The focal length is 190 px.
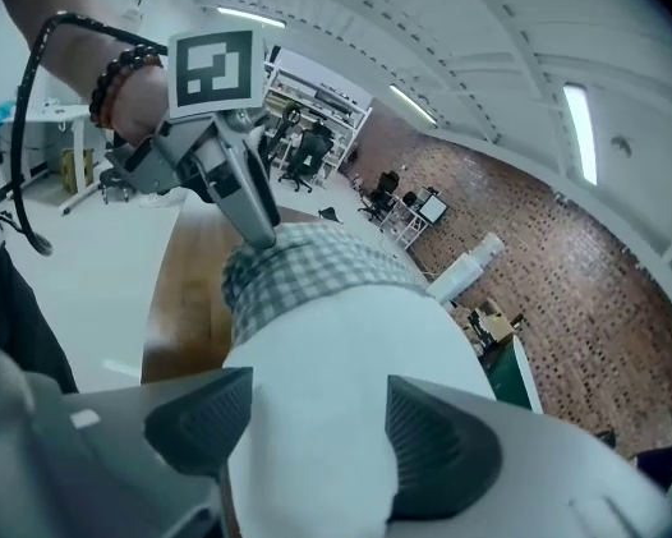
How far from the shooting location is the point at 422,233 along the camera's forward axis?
3.744 metres

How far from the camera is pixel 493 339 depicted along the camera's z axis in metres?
1.909

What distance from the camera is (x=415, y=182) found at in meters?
4.204

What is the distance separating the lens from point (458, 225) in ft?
10.300

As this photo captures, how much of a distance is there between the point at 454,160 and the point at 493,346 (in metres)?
3.560

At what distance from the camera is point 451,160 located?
348.6 cm

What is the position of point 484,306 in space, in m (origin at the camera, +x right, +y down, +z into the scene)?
(1.939, 0.457, 2.162)

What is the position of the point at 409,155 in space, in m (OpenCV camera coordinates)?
(1.936, -2.983, 4.573)

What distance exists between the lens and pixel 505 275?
2296 millimetres

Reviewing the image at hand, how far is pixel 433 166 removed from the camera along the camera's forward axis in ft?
12.643

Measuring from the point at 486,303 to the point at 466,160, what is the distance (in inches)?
112.41

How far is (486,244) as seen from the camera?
7.708ft

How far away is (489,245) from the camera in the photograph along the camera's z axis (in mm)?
2311

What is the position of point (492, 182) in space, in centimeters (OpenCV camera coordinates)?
(269.8, -151.8, 271.6)
